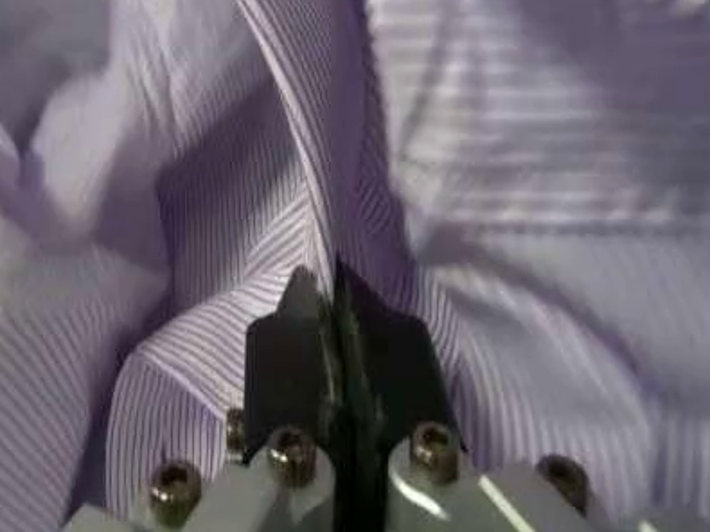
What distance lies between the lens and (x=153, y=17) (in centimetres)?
16.3

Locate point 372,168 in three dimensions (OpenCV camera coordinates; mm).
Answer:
(4, -17, 140)

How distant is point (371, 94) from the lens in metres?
0.137

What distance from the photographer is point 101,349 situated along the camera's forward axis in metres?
0.145

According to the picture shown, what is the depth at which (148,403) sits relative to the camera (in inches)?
5.68

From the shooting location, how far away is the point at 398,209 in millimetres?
141

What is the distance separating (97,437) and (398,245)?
88 millimetres

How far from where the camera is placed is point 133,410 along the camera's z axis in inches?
5.68

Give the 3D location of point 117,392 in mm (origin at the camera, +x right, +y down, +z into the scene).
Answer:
(-62, 25, 145)

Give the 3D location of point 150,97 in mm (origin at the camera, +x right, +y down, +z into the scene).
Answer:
(-57, -35, 158)

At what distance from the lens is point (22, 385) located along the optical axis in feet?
0.442

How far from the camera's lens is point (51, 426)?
138mm

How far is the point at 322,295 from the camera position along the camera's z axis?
0.412 feet
